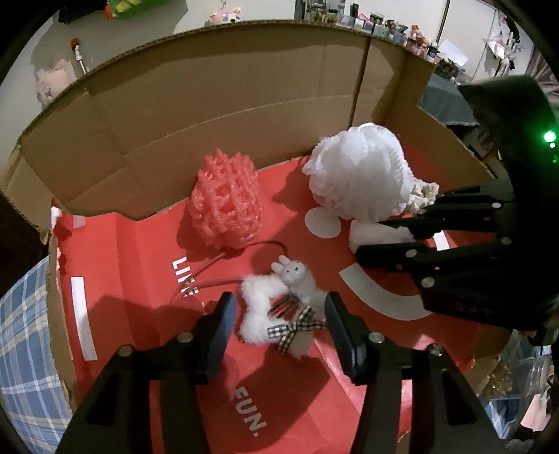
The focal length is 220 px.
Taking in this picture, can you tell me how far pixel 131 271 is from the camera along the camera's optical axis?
0.131 m

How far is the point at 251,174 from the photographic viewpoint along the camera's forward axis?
137 millimetres

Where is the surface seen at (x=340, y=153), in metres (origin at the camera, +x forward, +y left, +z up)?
(0.133, -0.041, 0.061)

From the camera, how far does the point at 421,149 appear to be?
188mm

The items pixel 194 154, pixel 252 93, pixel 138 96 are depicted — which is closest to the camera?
pixel 138 96

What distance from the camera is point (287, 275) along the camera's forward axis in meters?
0.130

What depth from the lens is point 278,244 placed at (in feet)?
0.529

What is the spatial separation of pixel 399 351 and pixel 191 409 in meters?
0.079

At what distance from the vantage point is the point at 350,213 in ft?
0.507

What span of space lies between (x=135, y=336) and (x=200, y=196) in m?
0.100

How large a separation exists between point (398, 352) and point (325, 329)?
66 mm

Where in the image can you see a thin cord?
(215, 284)

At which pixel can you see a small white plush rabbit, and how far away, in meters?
[283,307], 0.127 meters

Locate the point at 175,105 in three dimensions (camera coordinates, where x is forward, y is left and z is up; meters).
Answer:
(0.106, 0.067, 0.088)

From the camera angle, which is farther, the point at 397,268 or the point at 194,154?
the point at 194,154

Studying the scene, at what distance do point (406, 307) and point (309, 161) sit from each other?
13.4 cm

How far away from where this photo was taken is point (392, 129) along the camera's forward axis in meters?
0.210

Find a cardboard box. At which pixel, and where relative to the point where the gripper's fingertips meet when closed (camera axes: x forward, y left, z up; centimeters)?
(209, 104), offset (-1.3, 4.8, 12.8)

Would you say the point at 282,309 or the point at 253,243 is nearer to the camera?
the point at 282,309

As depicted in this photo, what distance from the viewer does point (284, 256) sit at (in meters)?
0.141
